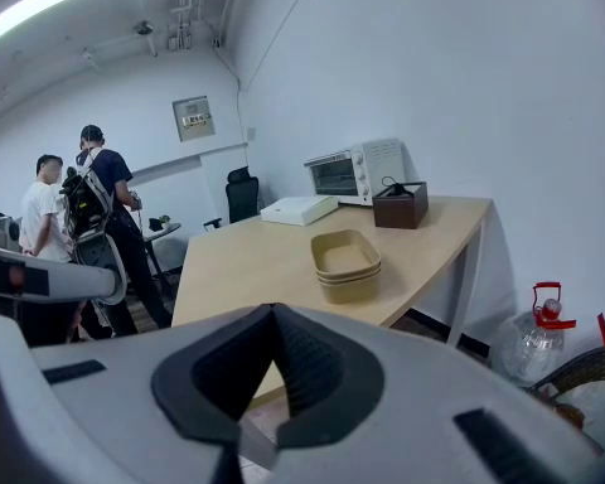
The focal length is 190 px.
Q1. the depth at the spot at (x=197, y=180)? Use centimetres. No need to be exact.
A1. about 218 cm

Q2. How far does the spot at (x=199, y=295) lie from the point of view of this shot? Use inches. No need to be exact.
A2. about 17 in

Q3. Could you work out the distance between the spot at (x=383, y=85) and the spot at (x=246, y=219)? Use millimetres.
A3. about 1033 mm

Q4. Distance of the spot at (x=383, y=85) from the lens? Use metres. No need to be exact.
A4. about 0.69 m

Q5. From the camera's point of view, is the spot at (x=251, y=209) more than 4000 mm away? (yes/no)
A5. no

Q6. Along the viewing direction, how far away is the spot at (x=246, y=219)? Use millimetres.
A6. about 1110 mm

